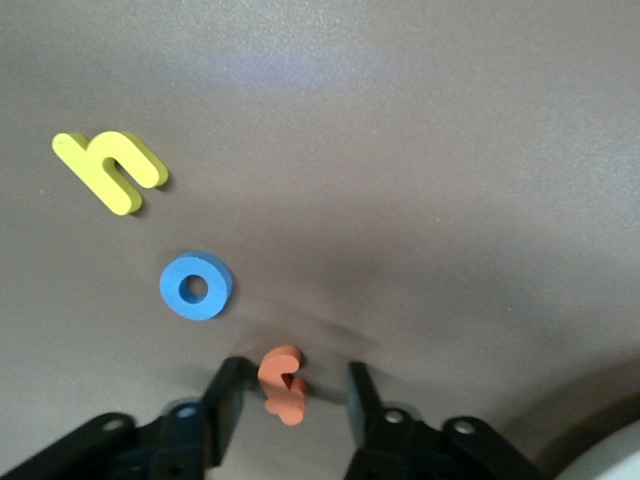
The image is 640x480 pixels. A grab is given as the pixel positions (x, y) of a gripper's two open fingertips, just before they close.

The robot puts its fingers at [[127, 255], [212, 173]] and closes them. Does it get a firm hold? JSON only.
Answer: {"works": false, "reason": "misses"}

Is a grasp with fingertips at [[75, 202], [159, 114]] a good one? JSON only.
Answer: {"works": true}

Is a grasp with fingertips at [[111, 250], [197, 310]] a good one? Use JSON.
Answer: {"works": false, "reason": "finger_hits_object"}

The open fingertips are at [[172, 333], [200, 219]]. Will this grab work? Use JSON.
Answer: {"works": true}

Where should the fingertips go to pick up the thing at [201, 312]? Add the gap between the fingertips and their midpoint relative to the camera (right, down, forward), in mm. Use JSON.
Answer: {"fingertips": [[151, 238], [245, 326]], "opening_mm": 48, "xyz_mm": [-46, 16, 145]}

